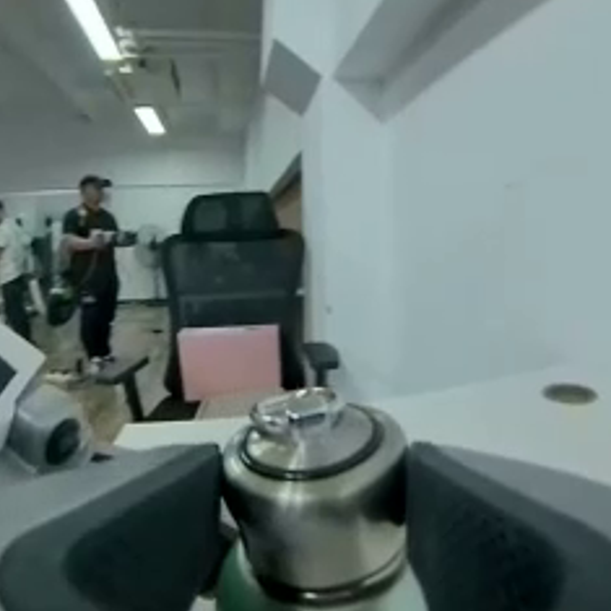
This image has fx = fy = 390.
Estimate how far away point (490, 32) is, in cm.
66.4
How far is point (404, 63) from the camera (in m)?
1.029
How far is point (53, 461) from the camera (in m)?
0.112
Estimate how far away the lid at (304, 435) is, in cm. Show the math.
Real size: about 3.8 cm
Edge pixels: (239, 442), (381, 427)
Size in the image = sqrt((381 - 239)^2 + (442 - 427)^2) = 143 px
Distance = focal length * real size / size in the image = 390 * 3.8 / 143 = 10.4 cm
